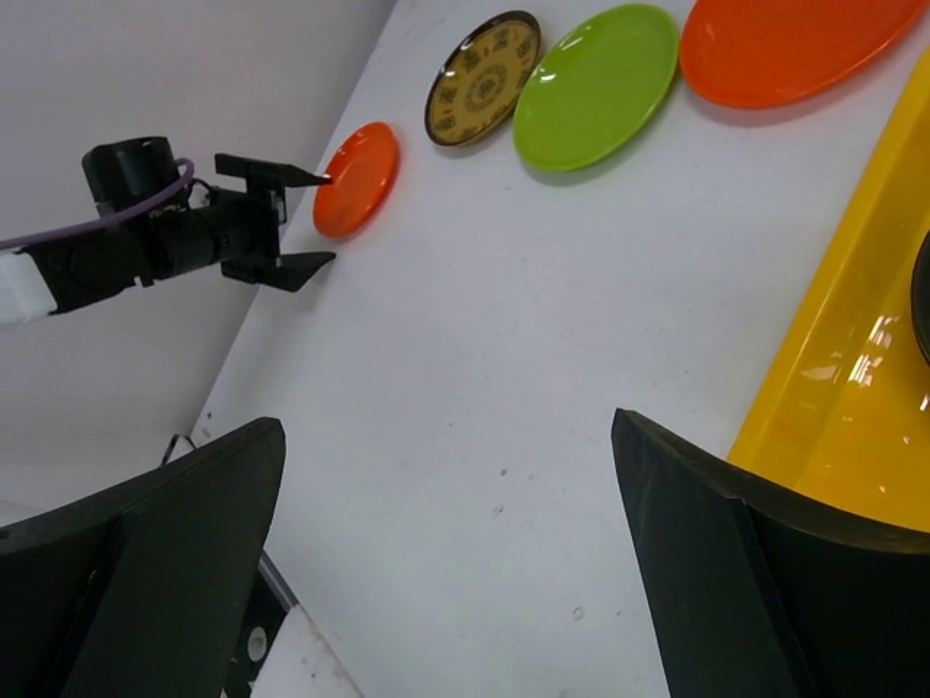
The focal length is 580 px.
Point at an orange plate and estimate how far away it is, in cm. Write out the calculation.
Pixel: (364, 166)
Endpoints: (324, 234), (388, 127)
Size in the image = √((388 − 324)² + (234 − 127)²) = 125 px
Real size ≈ 14.6 cm
Depth = focal length × real size ÷ size in the image = 580 × 14.6 ÷ 125 = 67.7 cm
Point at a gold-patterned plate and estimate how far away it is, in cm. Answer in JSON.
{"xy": [480, 83], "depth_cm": 58.5}
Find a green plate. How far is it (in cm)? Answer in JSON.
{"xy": [599, 86], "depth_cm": 46.2}
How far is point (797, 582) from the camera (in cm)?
6.6
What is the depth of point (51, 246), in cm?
43.7
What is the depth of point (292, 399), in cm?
64.2
